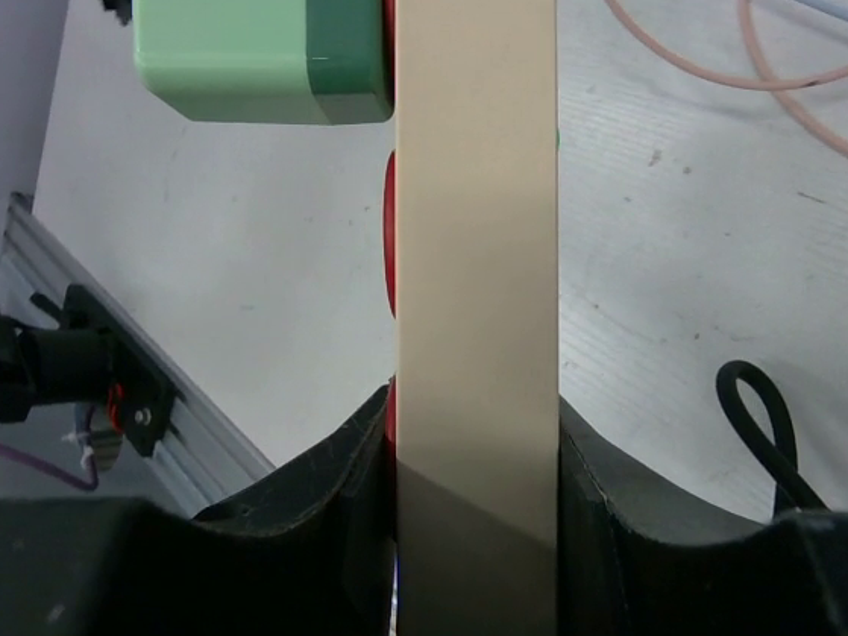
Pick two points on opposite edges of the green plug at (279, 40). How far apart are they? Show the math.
Real size ≈ 4.3 cm
Opposite edges: (134, 40), (387, 40)
Size in the image = 387 − 134 = 253 px
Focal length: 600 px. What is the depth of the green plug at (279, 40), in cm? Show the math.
Distance = focal length × real size ÷ size in the image = 600 × 4.3 ÷ 253 = 10.2 cm
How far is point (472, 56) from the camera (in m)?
0.100
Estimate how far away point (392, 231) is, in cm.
10.3
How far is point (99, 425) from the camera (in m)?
0.542
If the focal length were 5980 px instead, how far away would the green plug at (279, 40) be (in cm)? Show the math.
Distance = focal length × real size ÷ size in the image = 5980 × 4.3 ÷ 253 = 101.6 cm
